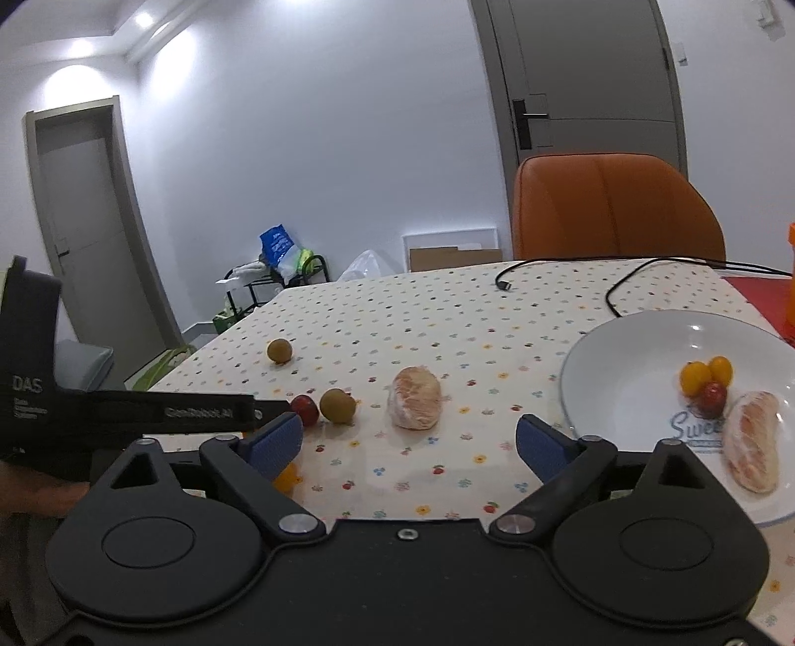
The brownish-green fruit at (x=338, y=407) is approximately 29 mm in width.
